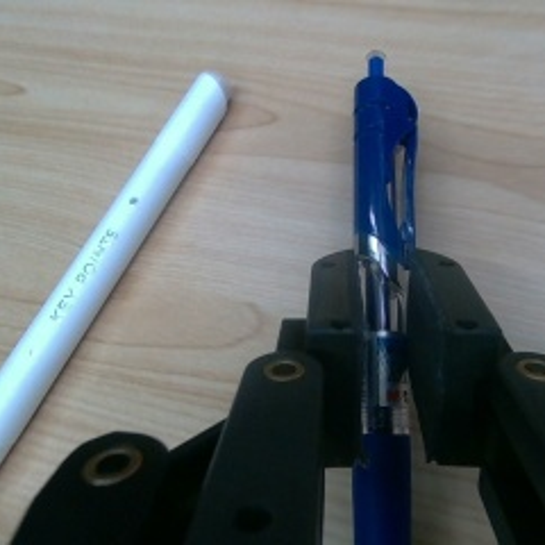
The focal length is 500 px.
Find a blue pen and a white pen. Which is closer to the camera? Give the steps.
Blue pen: at (382, 180), depth ~ 10.5 cm
White pen: at (73, 300), depth ~ 13.1 cm
Comparison: 10.5 < 13.1
Answer: blue pen
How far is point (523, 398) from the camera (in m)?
0.066
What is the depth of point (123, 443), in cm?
6.2
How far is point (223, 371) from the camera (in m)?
0.129
